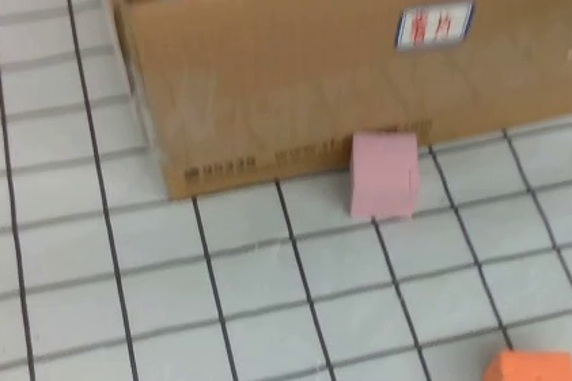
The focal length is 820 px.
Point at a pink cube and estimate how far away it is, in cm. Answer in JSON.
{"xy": [385, 163], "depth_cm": 45.0}
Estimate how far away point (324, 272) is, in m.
0.46
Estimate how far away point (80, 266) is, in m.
0.45
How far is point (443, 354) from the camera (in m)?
0.43
